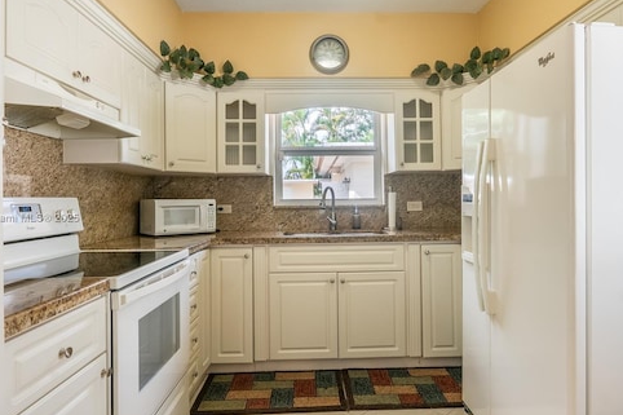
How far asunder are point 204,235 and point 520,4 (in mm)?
2697

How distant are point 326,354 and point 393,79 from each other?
2.14 m

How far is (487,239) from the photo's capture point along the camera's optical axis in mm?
1432

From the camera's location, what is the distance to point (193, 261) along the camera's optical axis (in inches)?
78.6

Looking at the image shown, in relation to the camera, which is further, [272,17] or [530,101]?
[272,17]

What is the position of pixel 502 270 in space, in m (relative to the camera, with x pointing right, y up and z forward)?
(0.78, -0.26, 1.36)

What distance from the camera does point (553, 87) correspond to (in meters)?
1.09

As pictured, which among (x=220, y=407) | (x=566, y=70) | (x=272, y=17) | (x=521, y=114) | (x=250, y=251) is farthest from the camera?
(x=272, y=17)

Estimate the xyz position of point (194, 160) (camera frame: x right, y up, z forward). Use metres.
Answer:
(-0.85, 0.34, 2.58)

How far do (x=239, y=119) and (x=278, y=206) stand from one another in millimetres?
757

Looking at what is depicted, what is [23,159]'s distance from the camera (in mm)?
1632

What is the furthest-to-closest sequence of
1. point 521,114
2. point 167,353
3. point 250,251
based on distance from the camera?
1. point 250,251
2. point 167,353
3. point 521,114

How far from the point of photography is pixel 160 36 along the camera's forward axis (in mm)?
2509

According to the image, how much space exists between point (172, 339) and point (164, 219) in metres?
1.04

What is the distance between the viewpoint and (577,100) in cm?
102

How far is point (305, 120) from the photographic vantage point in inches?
120

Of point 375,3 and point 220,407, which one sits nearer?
point 220,407

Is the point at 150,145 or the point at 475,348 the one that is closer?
the point at 475,348

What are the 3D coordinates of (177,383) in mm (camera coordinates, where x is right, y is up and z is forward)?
(-644, -851, 1667)

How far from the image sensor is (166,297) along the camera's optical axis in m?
1.53

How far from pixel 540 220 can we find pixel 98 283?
4.80 feet

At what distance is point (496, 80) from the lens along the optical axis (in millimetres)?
1424

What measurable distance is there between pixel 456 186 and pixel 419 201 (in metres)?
0.35
